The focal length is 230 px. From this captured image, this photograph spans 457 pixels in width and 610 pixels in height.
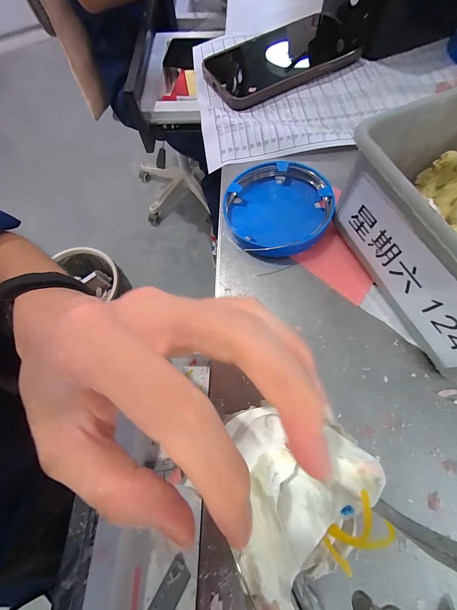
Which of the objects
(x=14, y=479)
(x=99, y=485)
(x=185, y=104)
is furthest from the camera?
(x=185, y=104)

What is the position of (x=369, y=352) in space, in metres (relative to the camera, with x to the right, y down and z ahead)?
(0.088, 0.030, 0.147)

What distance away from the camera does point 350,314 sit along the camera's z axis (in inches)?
6.10

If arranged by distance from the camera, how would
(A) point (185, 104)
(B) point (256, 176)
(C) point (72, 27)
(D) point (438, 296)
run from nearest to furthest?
(D) point (438, 296) < (B) point (256, 176) < (A) point (185, 104) < (C) point (72, 27)

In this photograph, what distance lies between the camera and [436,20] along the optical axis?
0.815 ft

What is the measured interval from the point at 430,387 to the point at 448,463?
0.128 feet

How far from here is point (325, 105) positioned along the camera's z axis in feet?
0.763

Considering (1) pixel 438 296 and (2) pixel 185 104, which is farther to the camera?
(2) pixel 185 104

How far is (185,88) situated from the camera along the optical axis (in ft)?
1.697

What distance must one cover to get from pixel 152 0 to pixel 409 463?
0.850 meters

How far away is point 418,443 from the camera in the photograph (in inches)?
5.10

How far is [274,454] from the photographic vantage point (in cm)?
10.1

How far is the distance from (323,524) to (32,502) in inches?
13.40

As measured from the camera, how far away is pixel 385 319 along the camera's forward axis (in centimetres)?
15.2

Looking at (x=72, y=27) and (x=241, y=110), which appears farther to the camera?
(x=72, y=27)

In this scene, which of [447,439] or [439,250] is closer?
[439,250]

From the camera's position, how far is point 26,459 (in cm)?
28.7

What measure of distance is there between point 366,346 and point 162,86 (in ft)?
1.962

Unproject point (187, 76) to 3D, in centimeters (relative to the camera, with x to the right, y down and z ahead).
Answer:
(-8.9, -50.5, 51.8)

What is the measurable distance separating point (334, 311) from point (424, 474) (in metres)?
0.096

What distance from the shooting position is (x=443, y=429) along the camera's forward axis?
132 mm

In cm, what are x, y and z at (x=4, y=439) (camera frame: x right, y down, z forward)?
(-27.0, 16.3, 28.3)

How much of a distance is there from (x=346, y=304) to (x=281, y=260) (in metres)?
0.053
